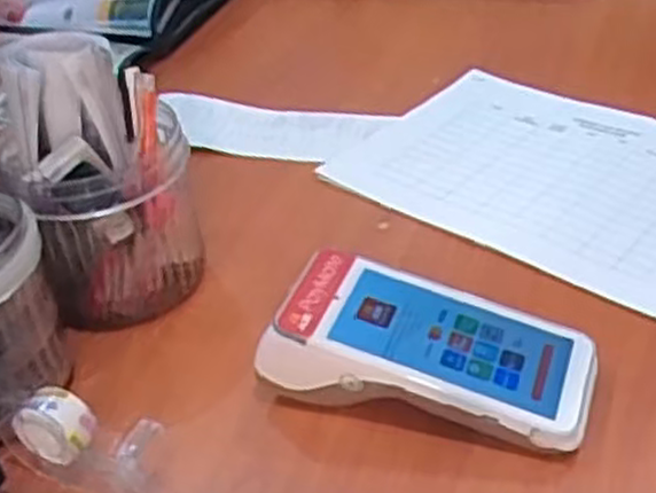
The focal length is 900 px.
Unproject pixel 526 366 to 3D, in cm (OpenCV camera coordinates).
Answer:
(10.4, 6.3, 46.4)

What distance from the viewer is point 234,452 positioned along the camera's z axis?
47.8cm

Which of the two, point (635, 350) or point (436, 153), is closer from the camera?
point (635, 350)

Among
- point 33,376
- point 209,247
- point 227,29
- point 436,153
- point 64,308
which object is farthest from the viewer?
point 227,29

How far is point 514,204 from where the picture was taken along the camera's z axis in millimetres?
627

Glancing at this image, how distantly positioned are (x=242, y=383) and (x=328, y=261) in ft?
0.287

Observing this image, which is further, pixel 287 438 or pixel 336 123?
pixel 336 123

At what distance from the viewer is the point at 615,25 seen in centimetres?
94.7

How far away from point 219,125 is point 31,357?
304mm

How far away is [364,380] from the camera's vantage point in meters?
0.458

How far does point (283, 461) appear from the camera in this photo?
0.470 metres

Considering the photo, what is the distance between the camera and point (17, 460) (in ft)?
1.560

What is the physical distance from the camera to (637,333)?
52.2 centimetres

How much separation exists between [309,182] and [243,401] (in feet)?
0.746

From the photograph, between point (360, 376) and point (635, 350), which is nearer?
point (360, 376)

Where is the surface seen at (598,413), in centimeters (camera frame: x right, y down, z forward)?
(14.6, 9.0, 47.8)

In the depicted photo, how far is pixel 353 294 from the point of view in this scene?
491 millimetres

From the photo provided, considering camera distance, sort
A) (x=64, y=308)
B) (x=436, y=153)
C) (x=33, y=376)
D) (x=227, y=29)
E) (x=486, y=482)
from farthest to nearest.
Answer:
(x=227, y=29) > (x=436, y=153) > (x=64, y=308) > (x=33, y=376) > (x=486, y=482)

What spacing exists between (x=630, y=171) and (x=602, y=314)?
0.160 m

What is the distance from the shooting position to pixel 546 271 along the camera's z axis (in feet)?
1.863

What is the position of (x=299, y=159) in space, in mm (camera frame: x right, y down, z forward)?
(-22, -68, 706)

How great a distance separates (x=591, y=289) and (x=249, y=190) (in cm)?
27.4

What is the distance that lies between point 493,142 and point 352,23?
0.364 m
